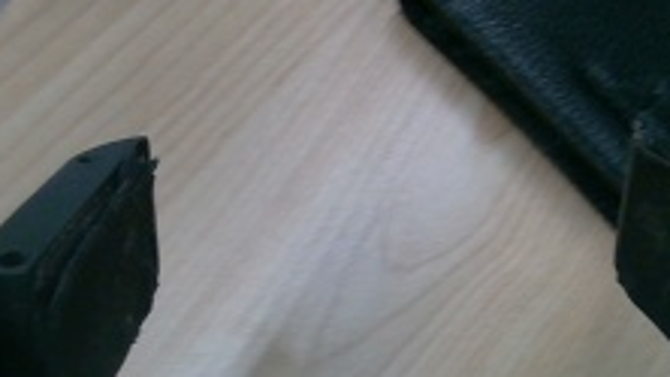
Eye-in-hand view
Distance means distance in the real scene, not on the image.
The estimated distance from the spot at (242,134) to the spot at (248,342) is 5.6 cm.
The distance from the camera to the spot at (662,281) is 9.3 cm.
The distance of the spot at (662,281) from the spot at (499,281) is about 7.0 cm.
The estimated depth of the spot at (242,134) from the camera is 17.9 cm.
Relative to the camera, the spot at (499,281) sits at a depth of 16.2 cm.
Looking through the camera, the spot at (369,197) is about 17.1 cm away.
A string stretched from the spot at (369,197) to the spot at (360,300) would measure 2.7 cm.
